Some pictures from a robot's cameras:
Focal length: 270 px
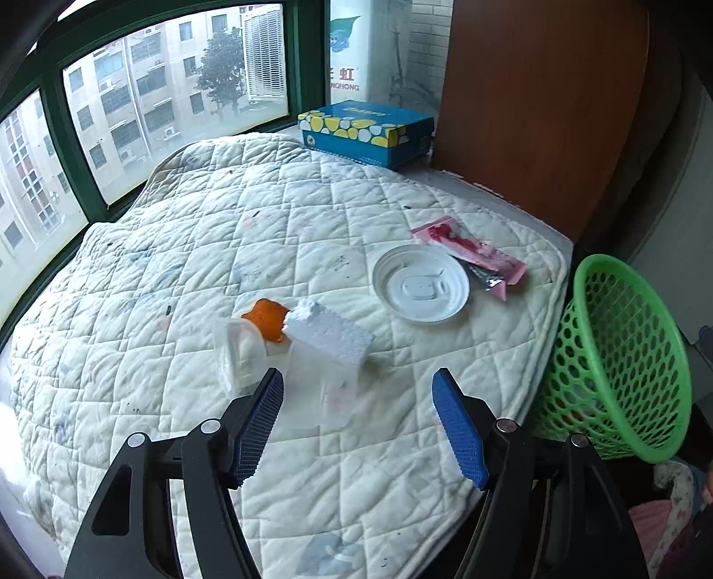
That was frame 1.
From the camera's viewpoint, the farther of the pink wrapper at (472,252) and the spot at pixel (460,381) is the pink wrapper at (472,252).
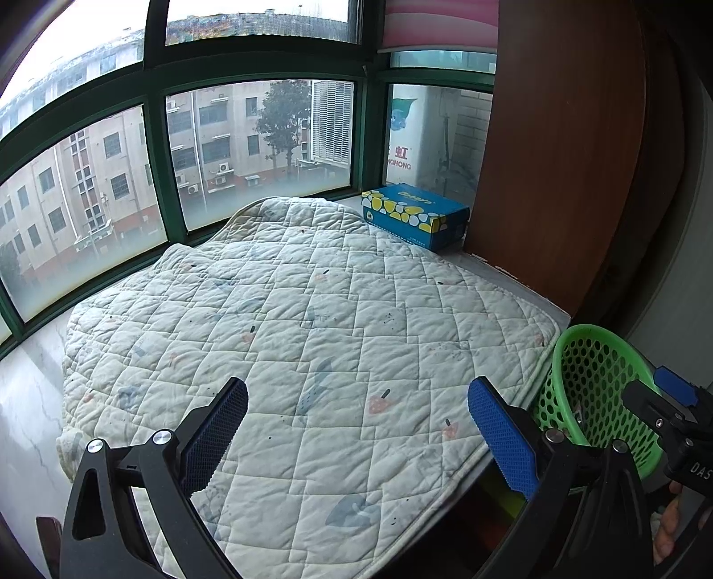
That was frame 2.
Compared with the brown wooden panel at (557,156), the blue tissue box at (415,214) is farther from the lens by 21.8 cm.
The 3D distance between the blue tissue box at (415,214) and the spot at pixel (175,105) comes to 61.9 cm.
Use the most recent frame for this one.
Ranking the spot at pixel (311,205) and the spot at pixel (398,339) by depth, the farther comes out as the spot at pixel (311,205).
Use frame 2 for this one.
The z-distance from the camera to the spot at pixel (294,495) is 21.9 cm.
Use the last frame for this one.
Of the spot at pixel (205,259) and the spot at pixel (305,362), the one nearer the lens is the spot at pixel (305,362).
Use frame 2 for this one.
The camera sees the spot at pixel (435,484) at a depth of 22.1 cm.
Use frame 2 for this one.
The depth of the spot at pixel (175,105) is 40.1 cm.
